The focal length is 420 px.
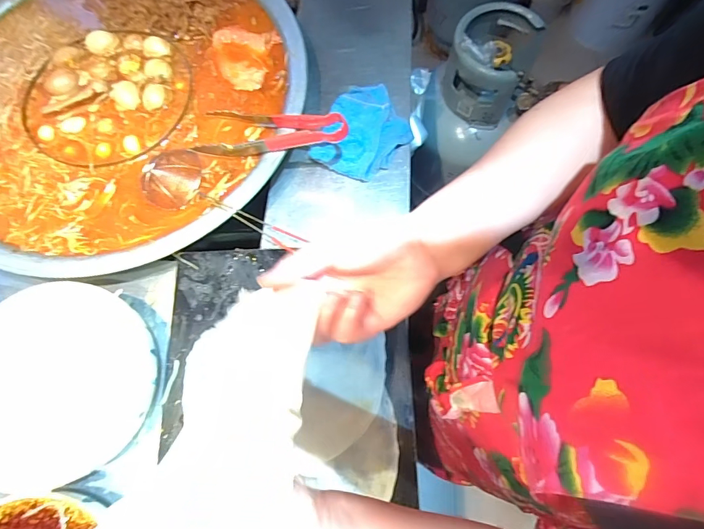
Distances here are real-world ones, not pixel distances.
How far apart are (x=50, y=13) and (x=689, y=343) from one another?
0.931 meters

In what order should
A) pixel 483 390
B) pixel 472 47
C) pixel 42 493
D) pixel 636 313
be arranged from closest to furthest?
1. pixel 636 313
2. pixel 483 390
3. pixel 42 493
4. pixel 472 47

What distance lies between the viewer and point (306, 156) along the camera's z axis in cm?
61.9

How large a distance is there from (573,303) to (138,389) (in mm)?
469

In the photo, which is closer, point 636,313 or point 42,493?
point 636,313

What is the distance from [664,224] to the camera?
0.635ft

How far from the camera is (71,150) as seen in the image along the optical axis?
0.602 meters

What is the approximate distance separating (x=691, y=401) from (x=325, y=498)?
7.94 inches

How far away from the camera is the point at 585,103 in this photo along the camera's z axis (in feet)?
1.086

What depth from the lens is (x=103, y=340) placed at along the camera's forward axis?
0.498m

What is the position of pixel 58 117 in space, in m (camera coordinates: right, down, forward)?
(-0.438, -0.220, 0.620)

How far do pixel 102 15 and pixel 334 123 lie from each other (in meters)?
0.464

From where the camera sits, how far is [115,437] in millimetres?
470

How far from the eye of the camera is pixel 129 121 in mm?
612

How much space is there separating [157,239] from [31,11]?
49.5 centimetres

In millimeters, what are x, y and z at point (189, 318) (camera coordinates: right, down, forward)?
(-208, 69, 530)

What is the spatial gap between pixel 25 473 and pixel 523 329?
53.0 centimetres

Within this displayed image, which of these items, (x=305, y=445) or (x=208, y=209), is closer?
(x=305, y=445)

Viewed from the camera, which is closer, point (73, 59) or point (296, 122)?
point (296, 122)

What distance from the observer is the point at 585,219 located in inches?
9.25

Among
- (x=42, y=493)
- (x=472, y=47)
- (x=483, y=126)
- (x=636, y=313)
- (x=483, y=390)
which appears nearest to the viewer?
(x=636, y=313)

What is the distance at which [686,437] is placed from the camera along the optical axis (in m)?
0.170

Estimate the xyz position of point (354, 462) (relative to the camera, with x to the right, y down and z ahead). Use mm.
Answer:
(2, 223, 468)
